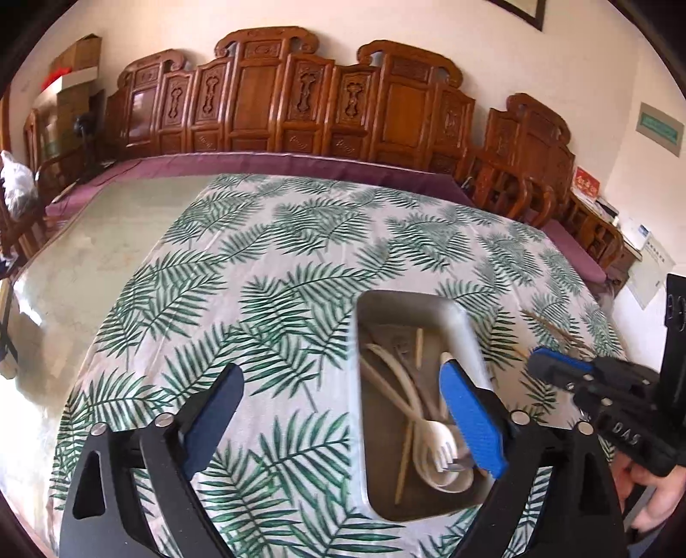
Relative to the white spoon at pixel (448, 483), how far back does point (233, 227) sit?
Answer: Depth difference is 0.251 meters.
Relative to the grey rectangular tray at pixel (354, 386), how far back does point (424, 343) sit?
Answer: Depth difference is 0.089 meters.
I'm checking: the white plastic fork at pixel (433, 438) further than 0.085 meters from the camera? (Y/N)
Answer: Y
